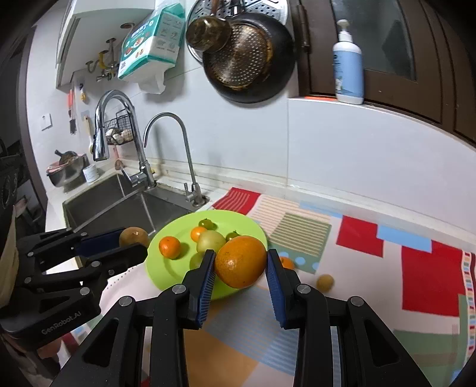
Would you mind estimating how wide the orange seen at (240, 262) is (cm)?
2.9
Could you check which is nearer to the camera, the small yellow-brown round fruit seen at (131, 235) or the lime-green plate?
small yellow-brown round fruit
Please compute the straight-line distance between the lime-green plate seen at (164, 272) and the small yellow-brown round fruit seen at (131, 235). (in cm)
16.4
